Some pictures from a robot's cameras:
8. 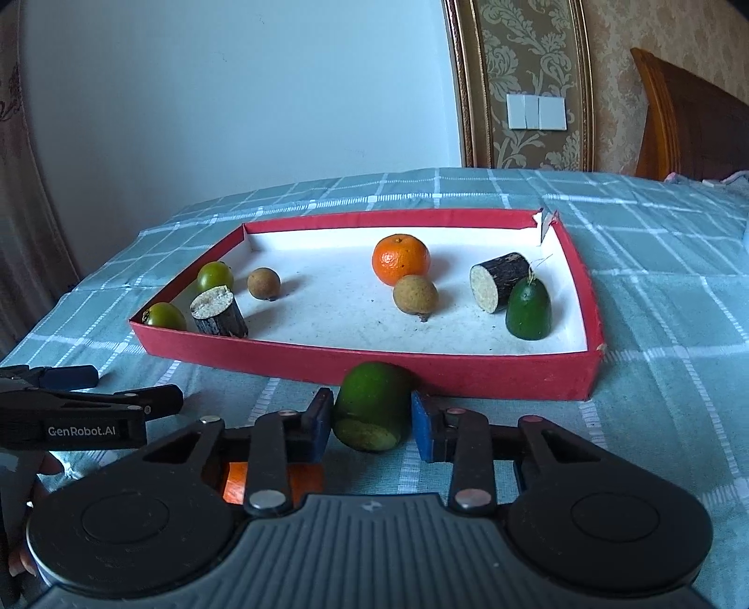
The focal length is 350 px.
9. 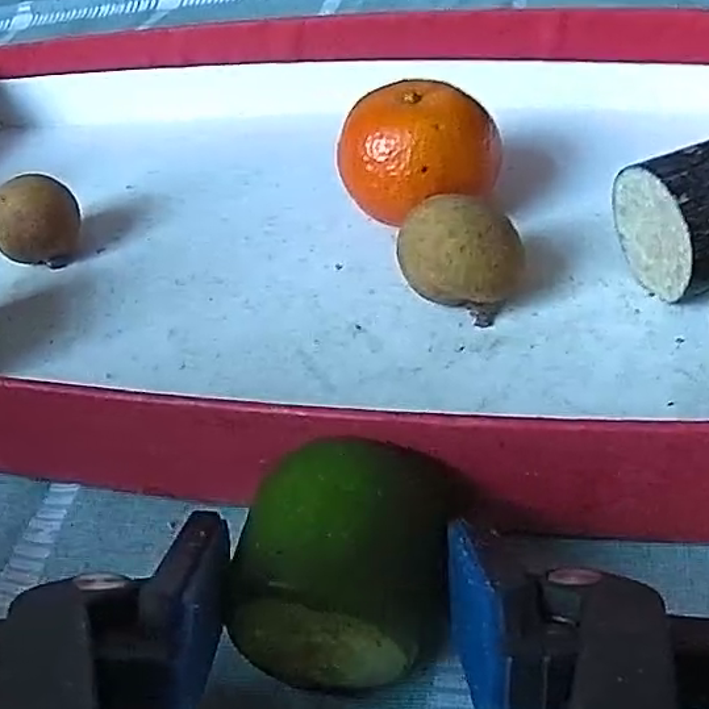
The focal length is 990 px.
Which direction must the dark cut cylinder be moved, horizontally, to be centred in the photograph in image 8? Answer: Left.
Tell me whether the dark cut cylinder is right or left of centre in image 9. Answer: Right.
